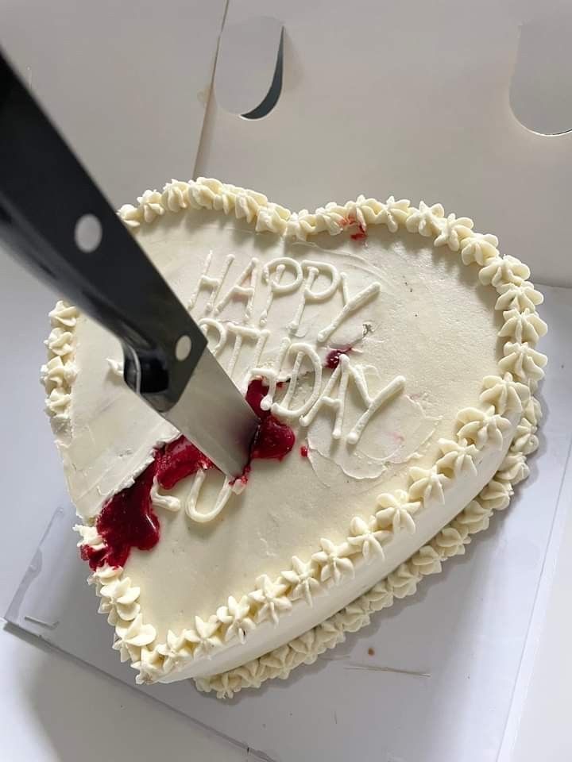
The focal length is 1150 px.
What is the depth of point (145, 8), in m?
0.526
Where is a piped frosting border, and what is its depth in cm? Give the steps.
Pixel: (388, 507)
Opposite edges: (149, 682), (471, 221)
Apparent size = √((471 - 149)² + (682 - 221)²) = 562 px
Physical size ≈ 19.8 cm
Distance from the camera = focal length · physical size / apparent size = 1150 · 19.8 / 562 = 40.5 cm
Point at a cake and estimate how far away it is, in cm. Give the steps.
Pixel: (340, 412)
Opposite edges: (114, 646), (471, 221)
Apparent size = √((471 - 114)² + (646 - 221)²) = 555 px
Physical size ≈ 19.6 cm
Distance from the camera = focal length · physical size / apparent size = 1150 · 19.6 / 555 = 40.6 cm
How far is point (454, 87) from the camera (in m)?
0.480
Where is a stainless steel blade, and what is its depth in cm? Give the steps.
Pixel: (215, 416)
Opposite edges: (196, 365), (239, 475)
Apparent size = √((239 - 196)² + (475 - 365)²) = 118 px
Physical size ≈ 3.8 cm
Distance from the camera = focal length · physical size / apparent size = 1150 · 3.8 / 118 = 37.0 cm
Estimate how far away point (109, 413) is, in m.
0.436
